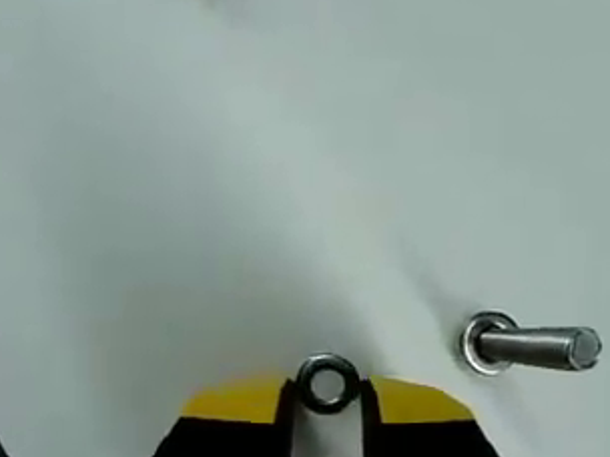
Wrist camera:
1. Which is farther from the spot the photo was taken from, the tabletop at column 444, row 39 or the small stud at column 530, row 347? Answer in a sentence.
Depth comparison of the tabletop at column 444, row 39 and the small stud at column 530, row 347: the farther is the tabletop.
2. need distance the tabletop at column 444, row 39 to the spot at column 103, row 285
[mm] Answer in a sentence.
The spot at column 103, row 285 lies at a distance from the tabletop at column 444, row 39 of about 162 millimeters.
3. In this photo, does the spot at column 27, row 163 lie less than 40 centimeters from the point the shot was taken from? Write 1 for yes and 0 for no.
1
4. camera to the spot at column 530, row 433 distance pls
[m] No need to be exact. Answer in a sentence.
The camera is separated from the spot at column 530, row 433 by 0.12 meters.
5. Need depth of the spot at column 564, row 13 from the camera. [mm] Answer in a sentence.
Along the camera's viewing axis, the spot at column 564, row 13 is 158 millimeters out.
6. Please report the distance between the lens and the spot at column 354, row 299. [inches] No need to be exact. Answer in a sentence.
The spot at column 354, row 299 lies at roughly 5 inches from the camera.
